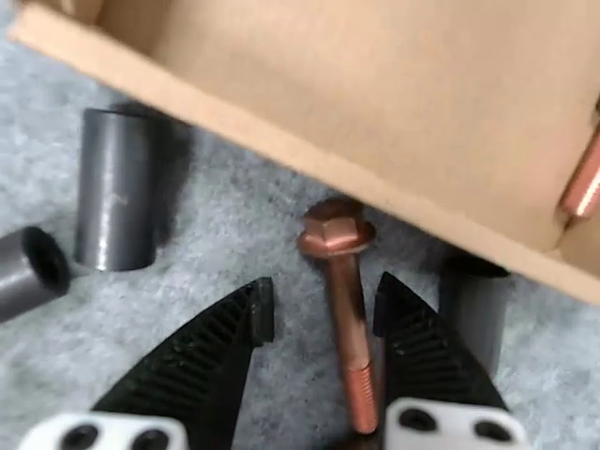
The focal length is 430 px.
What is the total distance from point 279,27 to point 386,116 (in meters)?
0.043

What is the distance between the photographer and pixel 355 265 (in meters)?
0.138

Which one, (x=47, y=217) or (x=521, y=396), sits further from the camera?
(x=521, y=396)

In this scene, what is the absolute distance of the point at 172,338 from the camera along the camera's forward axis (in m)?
0.103

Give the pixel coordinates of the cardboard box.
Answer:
(309, 149)

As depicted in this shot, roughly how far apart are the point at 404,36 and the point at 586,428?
18.2cm

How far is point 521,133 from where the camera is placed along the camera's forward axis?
5.75 inches

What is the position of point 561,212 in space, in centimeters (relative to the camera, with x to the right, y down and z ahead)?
(10.0, -0.3, 15.6)

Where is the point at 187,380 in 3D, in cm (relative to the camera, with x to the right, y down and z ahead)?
(-2.1, 3.4, 9.1)

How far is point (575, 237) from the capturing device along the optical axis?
154 mm

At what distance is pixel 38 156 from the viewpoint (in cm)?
12.5

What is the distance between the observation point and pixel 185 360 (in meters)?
0.096

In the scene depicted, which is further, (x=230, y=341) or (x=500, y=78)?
(x=500, y=78)

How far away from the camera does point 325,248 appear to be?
130 millimetres

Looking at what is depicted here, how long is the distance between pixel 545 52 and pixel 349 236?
90 mm

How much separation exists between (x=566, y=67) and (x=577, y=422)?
14.7 cm

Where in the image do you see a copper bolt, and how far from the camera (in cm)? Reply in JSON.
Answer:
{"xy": [345, 319], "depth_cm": 14.1}

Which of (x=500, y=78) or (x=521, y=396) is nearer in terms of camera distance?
(x=500, y=78)

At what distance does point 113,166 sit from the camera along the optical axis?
11.1 cm
